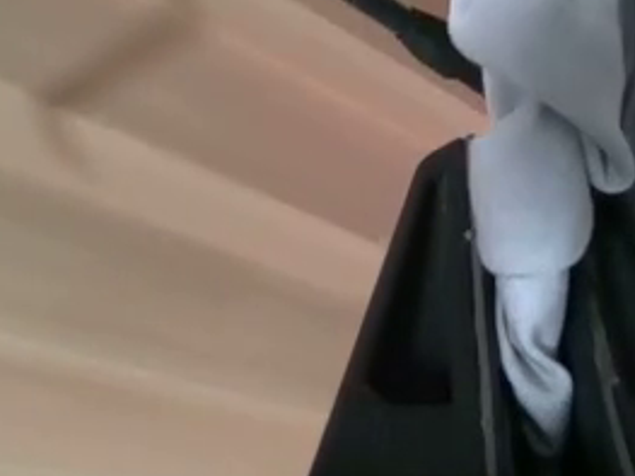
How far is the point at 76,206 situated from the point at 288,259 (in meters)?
0.204

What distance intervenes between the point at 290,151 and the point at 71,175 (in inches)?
7.35

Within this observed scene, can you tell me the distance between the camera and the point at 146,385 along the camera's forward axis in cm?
82.4

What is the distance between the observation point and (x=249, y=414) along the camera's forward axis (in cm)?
90.0

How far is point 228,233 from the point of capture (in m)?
0.738

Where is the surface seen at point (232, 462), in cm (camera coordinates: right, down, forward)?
(-9.2, 25.6, 93.4)

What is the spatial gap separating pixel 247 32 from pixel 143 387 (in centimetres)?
37.5

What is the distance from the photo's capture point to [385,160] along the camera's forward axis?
0.785 meters

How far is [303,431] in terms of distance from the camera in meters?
0.941

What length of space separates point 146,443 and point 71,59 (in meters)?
0.436

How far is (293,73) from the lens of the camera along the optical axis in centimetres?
71.1

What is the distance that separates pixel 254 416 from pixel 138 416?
0.418ft

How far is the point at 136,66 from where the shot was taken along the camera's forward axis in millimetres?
632

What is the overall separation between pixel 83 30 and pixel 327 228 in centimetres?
28.9

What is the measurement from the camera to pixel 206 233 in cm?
72.8

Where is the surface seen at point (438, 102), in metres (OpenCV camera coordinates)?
(0.122, -0.135, 0.772)

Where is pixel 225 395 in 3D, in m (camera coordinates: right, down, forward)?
(-0.094, 0.167, 0.874)

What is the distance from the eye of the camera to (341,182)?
76.6 cm
